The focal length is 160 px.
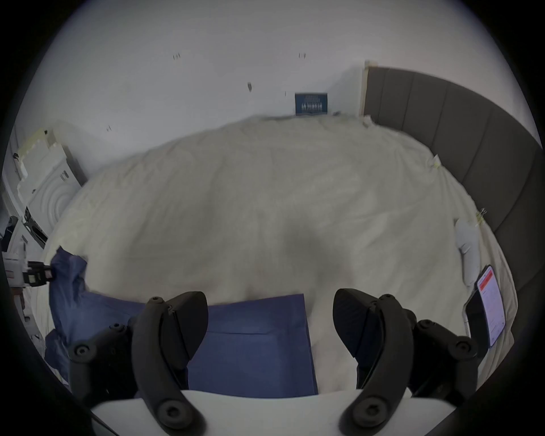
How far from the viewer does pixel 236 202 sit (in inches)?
10.87

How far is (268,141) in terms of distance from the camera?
44.2 cm

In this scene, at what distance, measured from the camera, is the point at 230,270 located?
0.195 m

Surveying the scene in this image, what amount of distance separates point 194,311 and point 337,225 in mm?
203

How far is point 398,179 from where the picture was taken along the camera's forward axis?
0.871ft

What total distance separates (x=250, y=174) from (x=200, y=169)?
0.154 meters

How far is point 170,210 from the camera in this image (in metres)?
0.288

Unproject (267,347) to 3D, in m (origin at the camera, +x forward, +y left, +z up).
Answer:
(0.135, 0.006, -0.135)

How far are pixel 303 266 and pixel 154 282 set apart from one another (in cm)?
21.9

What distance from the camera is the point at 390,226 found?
0.669ft

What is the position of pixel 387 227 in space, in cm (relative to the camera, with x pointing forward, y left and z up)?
(20.4, -17.3, -1.4)

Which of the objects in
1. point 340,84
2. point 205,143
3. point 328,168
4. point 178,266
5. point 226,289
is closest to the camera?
point 226,289

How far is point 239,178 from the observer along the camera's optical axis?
0.323 m

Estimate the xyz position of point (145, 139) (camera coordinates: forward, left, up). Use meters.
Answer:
(0.713, 0.789, 0.489)

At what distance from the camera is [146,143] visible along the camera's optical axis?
0.733 meters

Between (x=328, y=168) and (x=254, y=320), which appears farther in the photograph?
(x=328, y=168)

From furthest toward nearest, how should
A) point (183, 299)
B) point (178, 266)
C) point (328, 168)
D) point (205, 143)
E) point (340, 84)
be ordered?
point (340, 84) > point (205, 143) > point (328, 168) > point (178, 266) > point (183, 299)

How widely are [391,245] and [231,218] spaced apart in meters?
0.245

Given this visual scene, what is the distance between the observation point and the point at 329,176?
29.3 cm

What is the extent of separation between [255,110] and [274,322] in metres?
0.883

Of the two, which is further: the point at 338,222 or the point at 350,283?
the point at 338,222

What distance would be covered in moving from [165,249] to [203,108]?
791 millimetres

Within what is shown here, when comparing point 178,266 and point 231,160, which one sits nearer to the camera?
point 178,266
